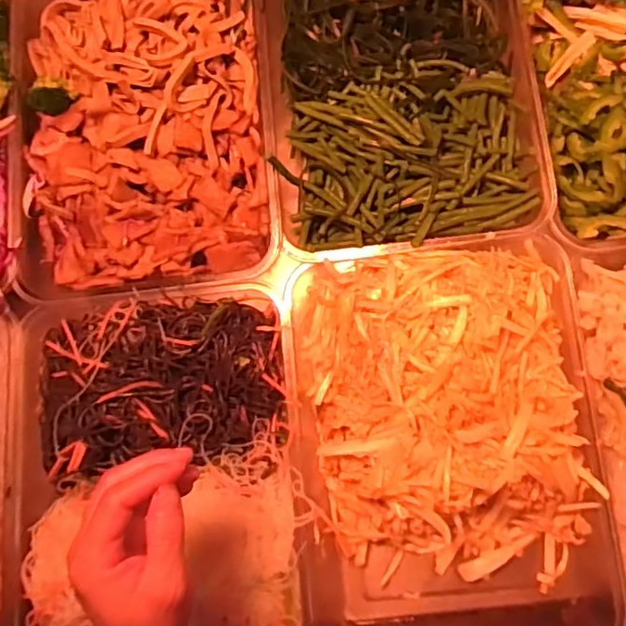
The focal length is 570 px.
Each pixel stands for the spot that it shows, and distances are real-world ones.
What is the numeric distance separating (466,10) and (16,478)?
2.028ft

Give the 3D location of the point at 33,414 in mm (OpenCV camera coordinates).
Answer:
(-256, 92, 567)

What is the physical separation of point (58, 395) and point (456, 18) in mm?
520

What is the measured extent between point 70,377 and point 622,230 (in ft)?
1.682

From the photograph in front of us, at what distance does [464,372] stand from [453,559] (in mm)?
180

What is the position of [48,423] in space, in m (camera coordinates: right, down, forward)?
(-0.228, 0.095, 0.533)

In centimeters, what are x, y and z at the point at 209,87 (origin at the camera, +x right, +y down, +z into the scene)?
(-10.2, -22.5, 57.0)

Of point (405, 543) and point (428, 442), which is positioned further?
point (405, 543)

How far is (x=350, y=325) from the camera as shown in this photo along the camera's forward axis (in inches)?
20.18

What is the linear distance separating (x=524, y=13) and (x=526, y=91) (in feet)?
0.273

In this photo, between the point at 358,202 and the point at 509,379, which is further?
the point at 358,202

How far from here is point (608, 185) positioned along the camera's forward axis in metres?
0.490

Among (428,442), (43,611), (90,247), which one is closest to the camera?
(428,442)

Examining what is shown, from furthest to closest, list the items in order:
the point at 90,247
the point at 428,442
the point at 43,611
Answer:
the point at 90,247, the point at 43,611, the point at 428,442

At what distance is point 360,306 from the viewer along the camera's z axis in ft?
1.682

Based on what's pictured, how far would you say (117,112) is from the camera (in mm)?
574

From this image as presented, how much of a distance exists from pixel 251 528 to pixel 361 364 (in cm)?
16.2

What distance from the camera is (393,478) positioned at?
48.8cm

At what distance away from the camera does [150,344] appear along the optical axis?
0.519 meters

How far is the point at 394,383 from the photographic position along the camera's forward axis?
48.6cm

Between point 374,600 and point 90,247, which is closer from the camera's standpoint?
point 374,600

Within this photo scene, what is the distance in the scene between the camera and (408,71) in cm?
55.1

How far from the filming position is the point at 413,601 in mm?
522
